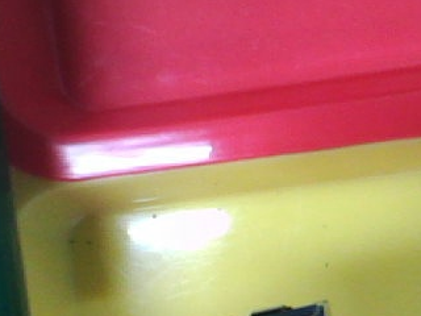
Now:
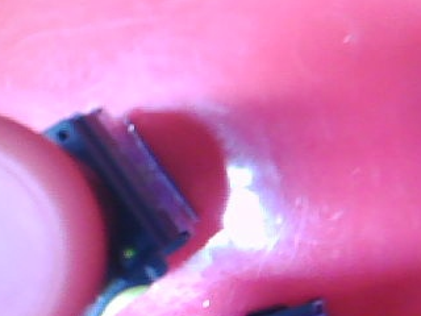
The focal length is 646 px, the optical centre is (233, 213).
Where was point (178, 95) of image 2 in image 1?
out of view
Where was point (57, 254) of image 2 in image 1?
out of view
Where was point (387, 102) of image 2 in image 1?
out of view
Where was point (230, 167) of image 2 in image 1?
out of view
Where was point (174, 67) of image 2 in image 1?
out of view
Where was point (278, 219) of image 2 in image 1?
out of view
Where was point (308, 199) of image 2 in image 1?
out of view
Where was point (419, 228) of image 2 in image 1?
out of view
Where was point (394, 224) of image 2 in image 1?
out of view
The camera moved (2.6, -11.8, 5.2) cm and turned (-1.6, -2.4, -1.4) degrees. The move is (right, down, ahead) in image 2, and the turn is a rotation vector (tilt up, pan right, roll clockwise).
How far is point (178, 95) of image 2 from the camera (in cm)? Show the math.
Match in image 1: out of view, so can't triangulate
Depth: about 16.0 cm
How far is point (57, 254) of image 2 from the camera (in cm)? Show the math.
Match in image 1: out of view, so can't triangulate
Depth: about 8.6 cm
